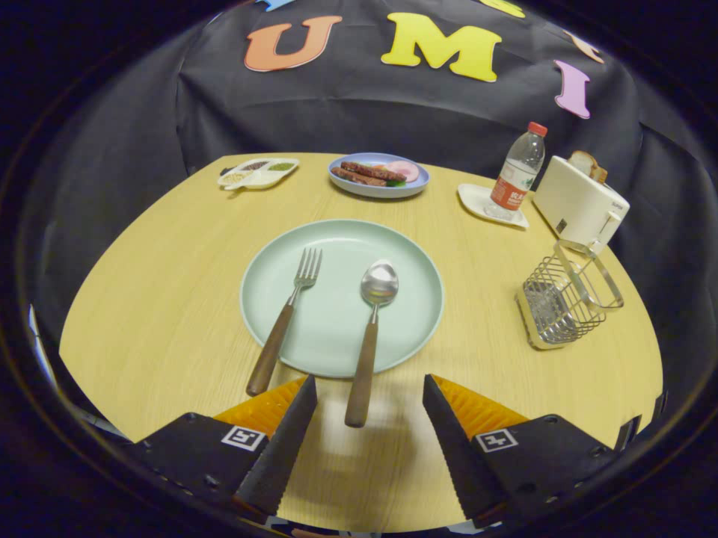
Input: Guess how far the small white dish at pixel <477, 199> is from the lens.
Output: Approximately 43.8 centimetres
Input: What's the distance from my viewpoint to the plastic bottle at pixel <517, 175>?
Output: Approximately 30.8 centimetres
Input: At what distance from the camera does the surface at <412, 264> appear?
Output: Approximately 28.0 centimetres
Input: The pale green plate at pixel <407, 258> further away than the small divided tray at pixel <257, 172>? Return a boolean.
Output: False
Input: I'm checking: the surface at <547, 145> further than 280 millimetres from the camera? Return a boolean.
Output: True
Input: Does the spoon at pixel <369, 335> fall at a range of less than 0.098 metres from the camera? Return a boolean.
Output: False
